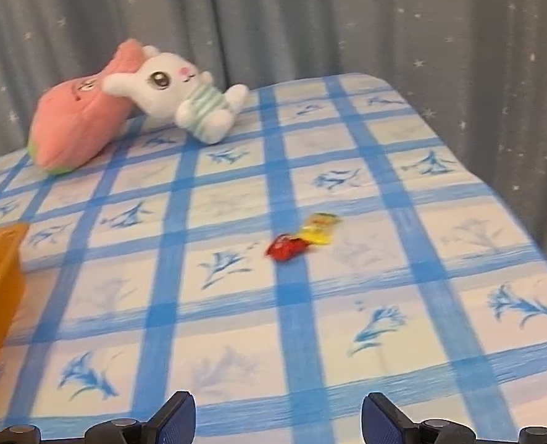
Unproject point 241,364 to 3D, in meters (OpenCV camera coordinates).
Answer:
(-0.024, 0.105, 0.332)

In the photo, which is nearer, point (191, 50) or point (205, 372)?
point (205, 372)

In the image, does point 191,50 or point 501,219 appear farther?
point 191,50

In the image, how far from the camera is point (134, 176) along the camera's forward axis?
2.033 ft

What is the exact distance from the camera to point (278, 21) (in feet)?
2.555

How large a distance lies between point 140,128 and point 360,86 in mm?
389

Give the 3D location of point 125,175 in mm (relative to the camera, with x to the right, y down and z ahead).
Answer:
(-208, -69, 630)

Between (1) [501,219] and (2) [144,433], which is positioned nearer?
(2) [144,433]

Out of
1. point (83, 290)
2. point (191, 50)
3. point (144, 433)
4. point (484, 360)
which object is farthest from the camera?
point (191, 50)

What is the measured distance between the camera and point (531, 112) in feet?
3.277

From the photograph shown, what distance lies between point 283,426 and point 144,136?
1.926ft

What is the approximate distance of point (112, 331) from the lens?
0.382m

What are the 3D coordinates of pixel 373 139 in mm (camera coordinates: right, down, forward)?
(130, -109, 589)

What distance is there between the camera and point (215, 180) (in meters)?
0.567

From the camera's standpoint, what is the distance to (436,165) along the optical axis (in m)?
0.512

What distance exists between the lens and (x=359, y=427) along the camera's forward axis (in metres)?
0.272

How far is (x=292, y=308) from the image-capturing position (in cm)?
37.2

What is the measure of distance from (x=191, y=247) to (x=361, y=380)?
0.760ft

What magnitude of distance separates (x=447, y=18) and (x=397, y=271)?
2.191 ft

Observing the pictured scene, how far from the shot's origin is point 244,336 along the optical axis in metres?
0.355

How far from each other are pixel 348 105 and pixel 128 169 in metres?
0.347

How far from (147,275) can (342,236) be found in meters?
0.192

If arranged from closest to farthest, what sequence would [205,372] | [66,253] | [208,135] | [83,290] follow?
[205,372], [83,290], [66,253], [208,135]
